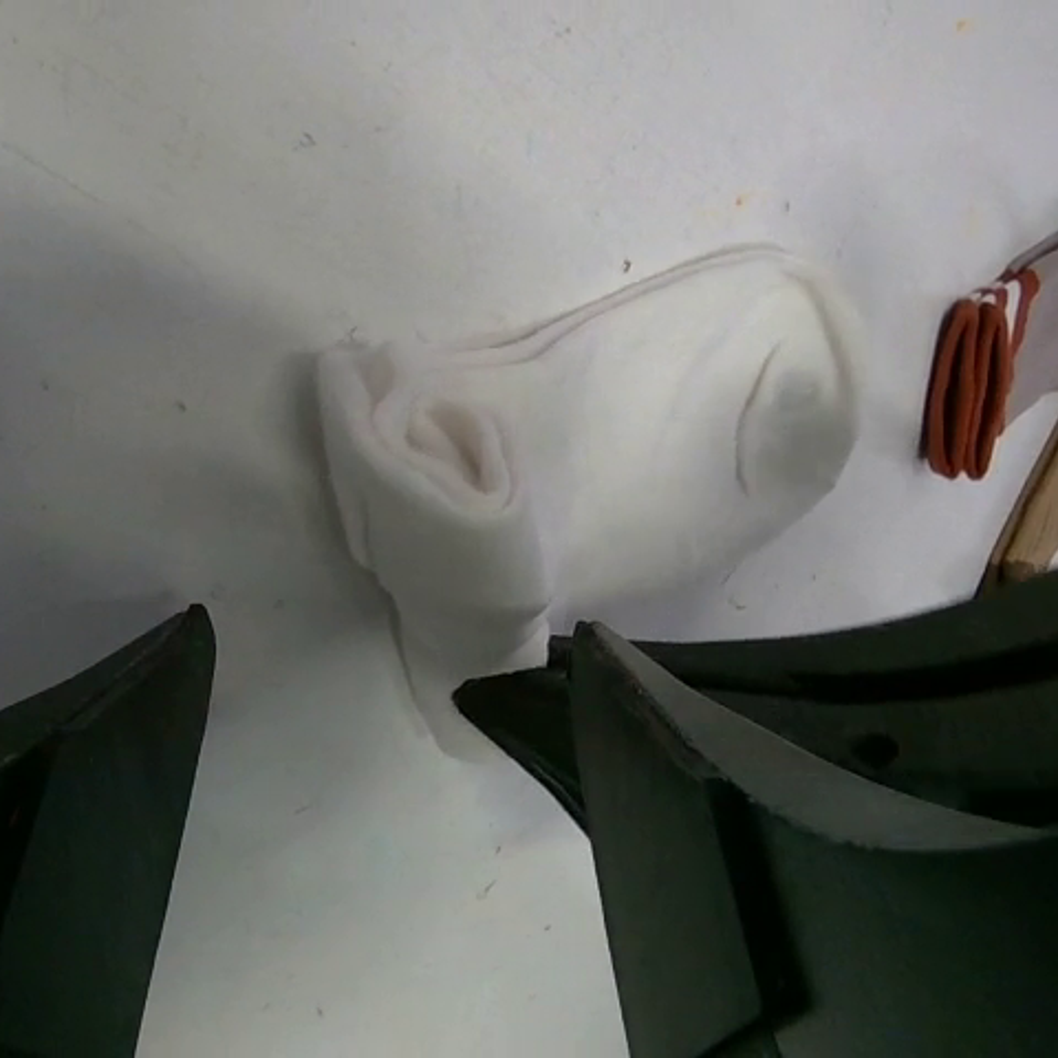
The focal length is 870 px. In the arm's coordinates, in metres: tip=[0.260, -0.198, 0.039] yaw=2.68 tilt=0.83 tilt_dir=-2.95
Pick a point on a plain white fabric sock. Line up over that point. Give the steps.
Plain white fabric sock: pixel (591, 457)
Spot straight below the gripper: (294, 575)
Gap right in the image ≈ 0.083 m
Gap up in the image ≈ 0.009 m
Image right, in the arm's axes = (cos(yaw), sin(yaw)) = (cos(2.68), sin(2.68)) = (-0.895, 0.445)
Image up, in the arm's axes = (-sin(yaw), cos(yaw)) = (-0.445, -0.895)
Move = gap right × image right + gap up × image up = 0.083 × (-0.895, 0.445) + 0.009 × (-0.445, -0.895) = (-0.078, 0.029) m
Goal = tip + move = (0.260, -0.198) + (-0.078, 0.029) = (0.182, -0.169) m
Length of the move = √((-0.078)² + 0.029²) = 0.083 m
Lined up already (within 0.02 m)? 0.083 ≥ 0.02, so no
